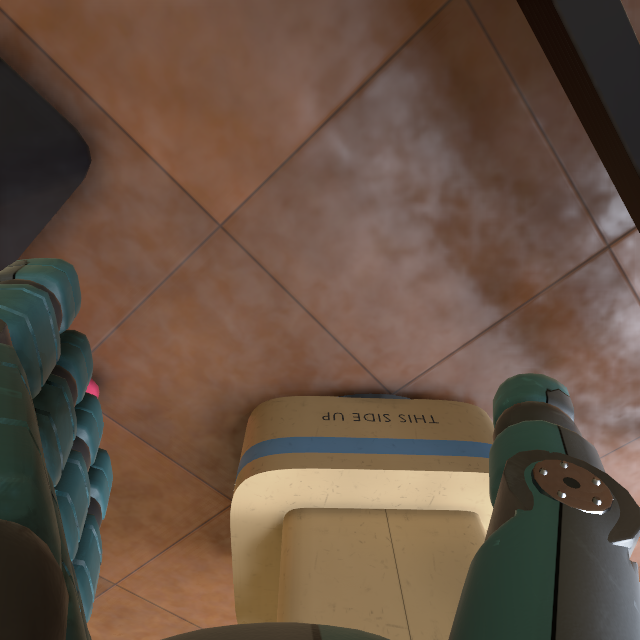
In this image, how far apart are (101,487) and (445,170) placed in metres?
0.60

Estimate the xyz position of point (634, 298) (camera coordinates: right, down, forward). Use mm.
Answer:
(554, -38, 723)

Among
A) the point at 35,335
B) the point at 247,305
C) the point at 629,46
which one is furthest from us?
the point at 247,305

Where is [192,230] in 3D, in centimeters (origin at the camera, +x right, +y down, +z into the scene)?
(-20.2, -14.2, 65.0)

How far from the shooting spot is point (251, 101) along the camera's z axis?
570 mm

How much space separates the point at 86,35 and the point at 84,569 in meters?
0.64

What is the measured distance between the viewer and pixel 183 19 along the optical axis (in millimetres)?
526

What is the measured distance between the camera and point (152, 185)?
61.7 cm

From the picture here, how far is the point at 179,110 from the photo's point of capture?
1.879 feet

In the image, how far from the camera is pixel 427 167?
61.5cm

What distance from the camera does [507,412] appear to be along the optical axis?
0.494 feet

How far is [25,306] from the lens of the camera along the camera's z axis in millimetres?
104

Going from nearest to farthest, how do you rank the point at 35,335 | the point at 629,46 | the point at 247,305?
1. the point at 35,335
2. the point at 629,46
3. the point at 247,305

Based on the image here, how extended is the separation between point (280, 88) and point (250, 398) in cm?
53.5

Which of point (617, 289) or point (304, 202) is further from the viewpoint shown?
point (617, 289)

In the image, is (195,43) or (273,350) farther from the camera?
(273,350)

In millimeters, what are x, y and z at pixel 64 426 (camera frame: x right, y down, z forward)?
(-75, 31, 121)

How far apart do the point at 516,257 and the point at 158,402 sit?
70.6cm

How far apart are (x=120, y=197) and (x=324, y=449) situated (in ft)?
1.65

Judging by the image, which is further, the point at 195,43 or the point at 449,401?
the point at 449,401

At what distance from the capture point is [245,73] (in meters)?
0.55

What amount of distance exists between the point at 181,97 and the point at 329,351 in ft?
1.52

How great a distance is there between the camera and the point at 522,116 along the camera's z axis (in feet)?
1.92
